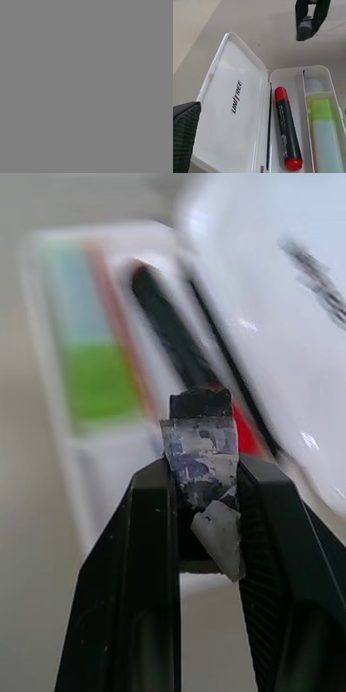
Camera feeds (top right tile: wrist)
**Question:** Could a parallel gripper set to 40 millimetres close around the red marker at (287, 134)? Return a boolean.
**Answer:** true

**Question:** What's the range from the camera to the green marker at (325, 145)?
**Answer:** I'd estimate 233 millimetres.

